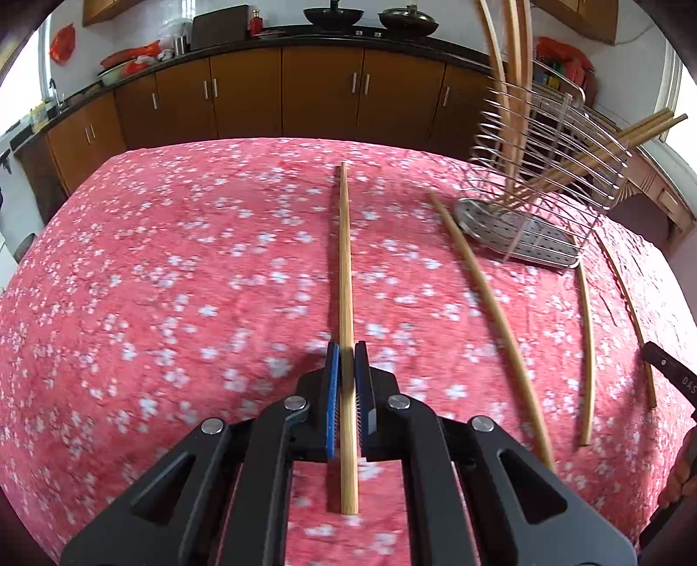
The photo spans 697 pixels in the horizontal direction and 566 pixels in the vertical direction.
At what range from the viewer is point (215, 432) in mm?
61

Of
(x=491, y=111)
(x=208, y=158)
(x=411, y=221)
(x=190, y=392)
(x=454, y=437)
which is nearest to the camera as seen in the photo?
(x=454, y=437)

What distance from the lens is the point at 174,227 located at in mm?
177

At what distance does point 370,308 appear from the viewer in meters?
0.149

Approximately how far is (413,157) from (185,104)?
4.756 feet

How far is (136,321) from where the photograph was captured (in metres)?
0.126

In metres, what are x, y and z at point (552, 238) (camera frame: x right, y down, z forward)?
(0.198, -0.043, 0.203)

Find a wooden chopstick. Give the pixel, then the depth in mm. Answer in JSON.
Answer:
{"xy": [345, 261], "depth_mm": 165}

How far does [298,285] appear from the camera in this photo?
0.154m

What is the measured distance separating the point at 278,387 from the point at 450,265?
13.4cm

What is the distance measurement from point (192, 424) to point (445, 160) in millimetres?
340

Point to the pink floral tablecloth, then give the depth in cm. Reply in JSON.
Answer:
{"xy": [174, 283], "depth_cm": 14.6}

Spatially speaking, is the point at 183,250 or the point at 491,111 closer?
the point at 183,250

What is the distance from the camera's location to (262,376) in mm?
119

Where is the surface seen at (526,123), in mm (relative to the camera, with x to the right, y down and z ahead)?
(122, -109, 129)

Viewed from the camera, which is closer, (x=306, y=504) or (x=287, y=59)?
(x=306, y=504)

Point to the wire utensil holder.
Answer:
(549, 174)

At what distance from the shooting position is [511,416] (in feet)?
0.367

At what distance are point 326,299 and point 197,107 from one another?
1.512 metres

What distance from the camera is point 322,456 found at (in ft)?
0.206
